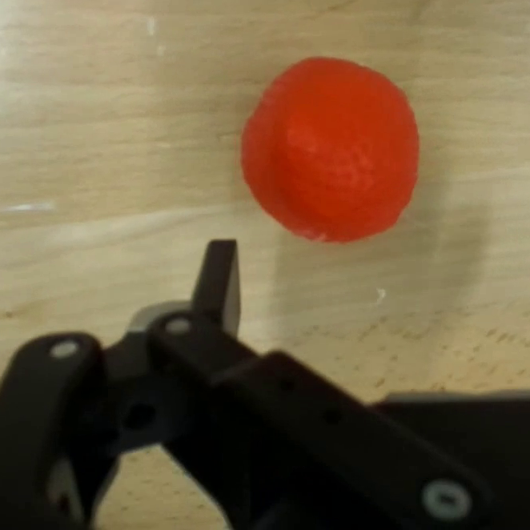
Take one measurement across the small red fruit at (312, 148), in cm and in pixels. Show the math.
Actual span ≈ 4.4 cm
Endpoints: (241, 142), (418, 157)
Span in the image = √((418 - 241)² + (157 - 142)²) = 178 px
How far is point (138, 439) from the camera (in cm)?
10.7
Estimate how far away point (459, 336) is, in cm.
18.0
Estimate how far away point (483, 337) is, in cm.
18.0
